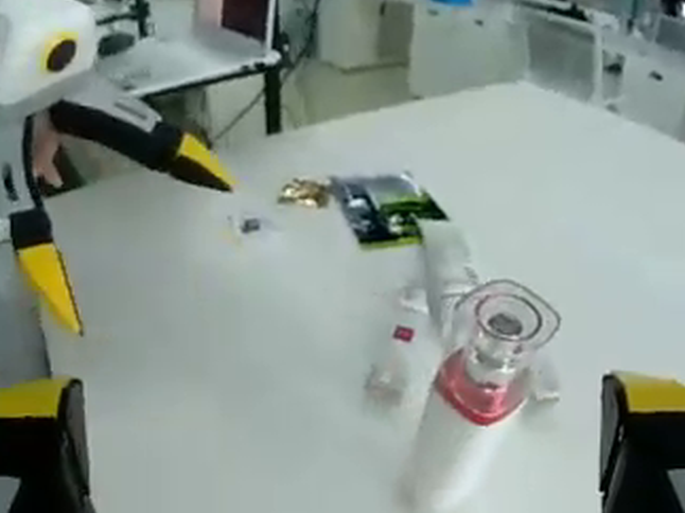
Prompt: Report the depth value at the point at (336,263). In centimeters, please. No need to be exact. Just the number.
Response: 46

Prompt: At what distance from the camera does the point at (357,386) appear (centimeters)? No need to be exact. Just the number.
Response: 34

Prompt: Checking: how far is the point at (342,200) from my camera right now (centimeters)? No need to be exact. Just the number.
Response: 56

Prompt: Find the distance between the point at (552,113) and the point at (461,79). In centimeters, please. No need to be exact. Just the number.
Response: 193

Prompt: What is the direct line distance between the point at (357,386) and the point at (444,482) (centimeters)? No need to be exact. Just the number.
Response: 12

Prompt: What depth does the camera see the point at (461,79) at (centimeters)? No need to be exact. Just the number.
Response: 262

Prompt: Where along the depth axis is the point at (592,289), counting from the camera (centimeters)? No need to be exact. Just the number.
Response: 43

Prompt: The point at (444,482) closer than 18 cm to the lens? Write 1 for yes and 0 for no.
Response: 0

